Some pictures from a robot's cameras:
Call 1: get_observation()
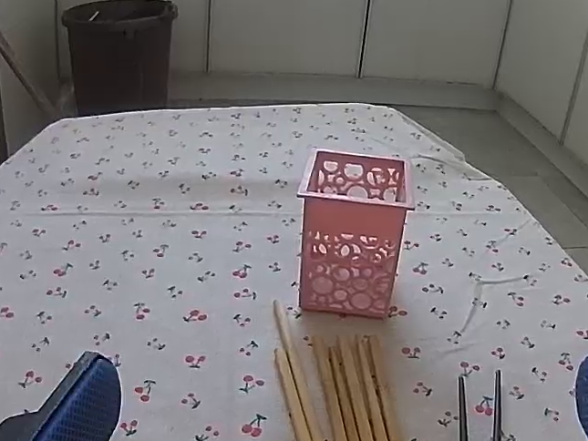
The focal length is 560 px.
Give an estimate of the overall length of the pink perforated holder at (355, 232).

124 mm

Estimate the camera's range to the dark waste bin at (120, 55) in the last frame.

1044 mm

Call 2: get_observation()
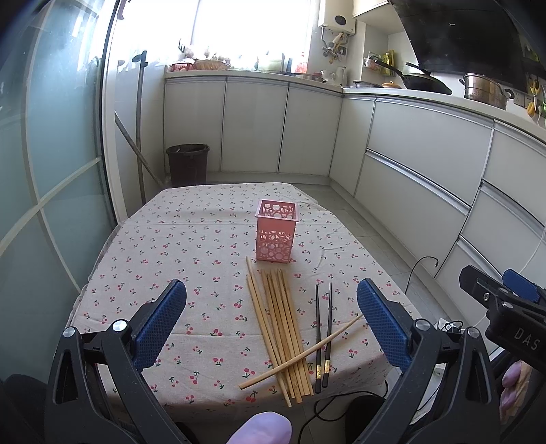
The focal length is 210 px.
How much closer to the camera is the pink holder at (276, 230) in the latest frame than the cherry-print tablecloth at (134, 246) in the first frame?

82 mm

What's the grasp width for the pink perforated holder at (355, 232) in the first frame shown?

69 mm

